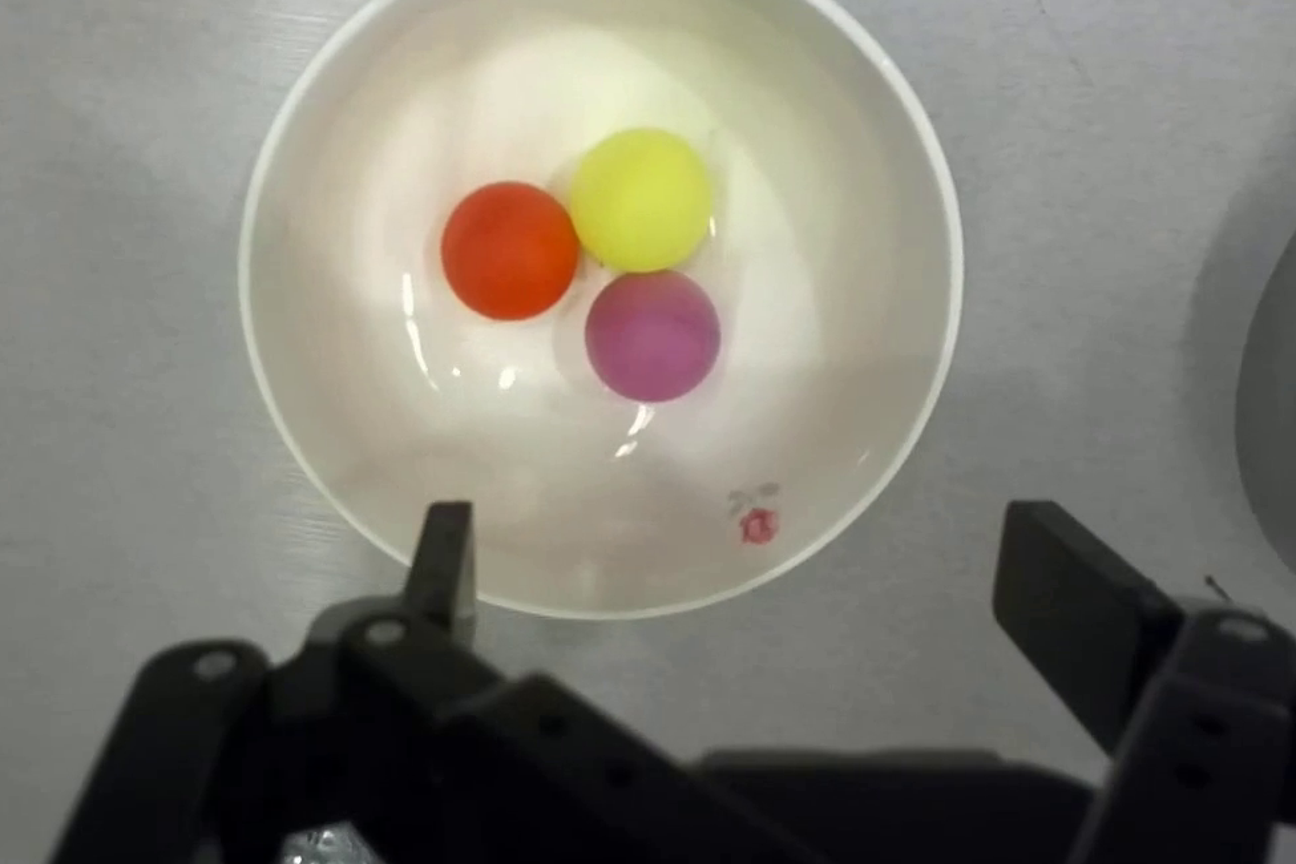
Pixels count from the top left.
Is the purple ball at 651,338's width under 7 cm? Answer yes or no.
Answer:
Yes
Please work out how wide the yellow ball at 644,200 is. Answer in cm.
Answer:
3.9
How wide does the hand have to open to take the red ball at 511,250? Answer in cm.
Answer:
3.9
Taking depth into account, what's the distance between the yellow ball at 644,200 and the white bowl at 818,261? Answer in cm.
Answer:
5.7
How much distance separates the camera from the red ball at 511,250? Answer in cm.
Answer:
26.3
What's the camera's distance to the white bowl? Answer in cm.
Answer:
27.6
